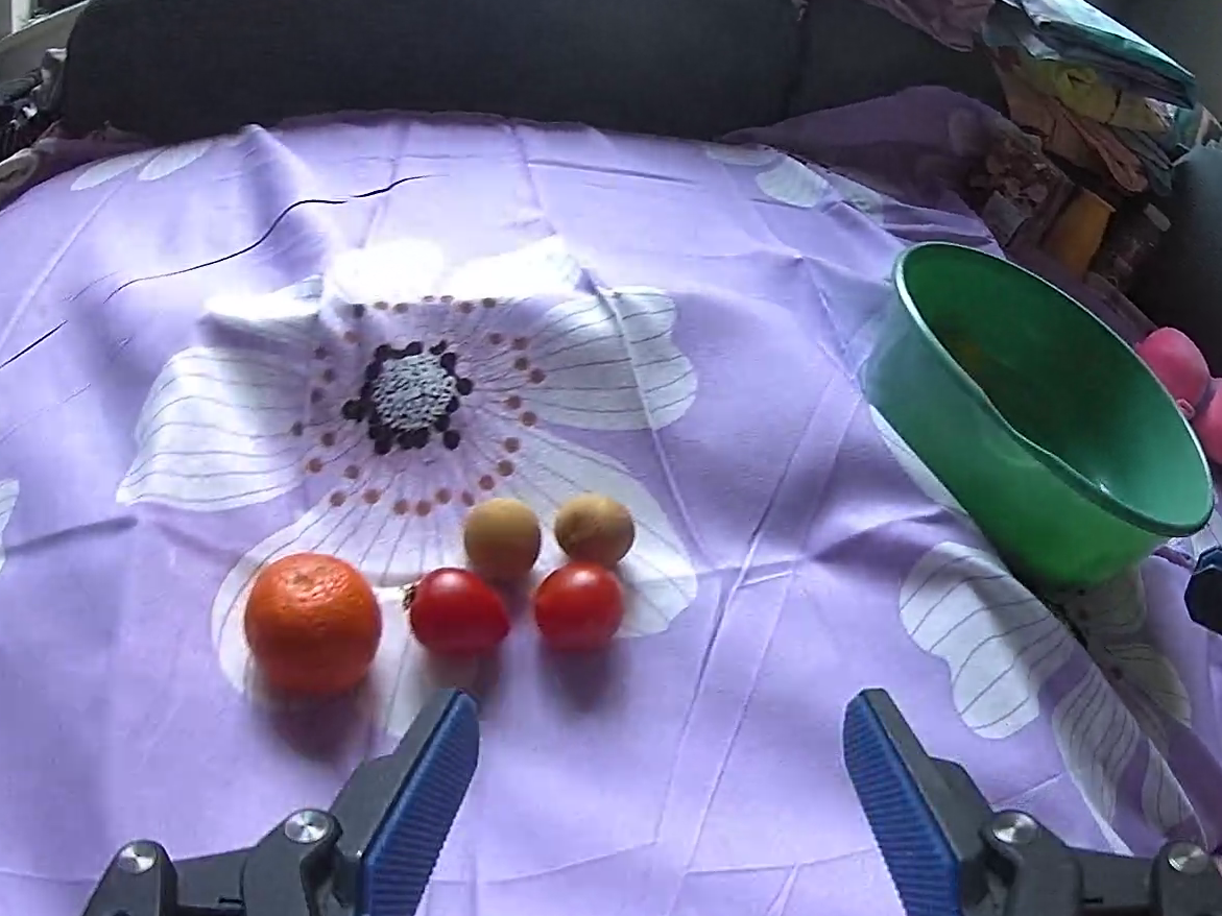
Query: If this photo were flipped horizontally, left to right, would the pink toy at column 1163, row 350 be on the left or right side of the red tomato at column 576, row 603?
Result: left
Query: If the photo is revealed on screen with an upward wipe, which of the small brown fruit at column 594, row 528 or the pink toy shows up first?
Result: the small brown fruit
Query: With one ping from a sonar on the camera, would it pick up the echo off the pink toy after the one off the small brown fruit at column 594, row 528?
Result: yes
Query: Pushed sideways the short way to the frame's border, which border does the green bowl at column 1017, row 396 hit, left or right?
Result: right
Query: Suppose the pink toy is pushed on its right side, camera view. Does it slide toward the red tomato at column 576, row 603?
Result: yes
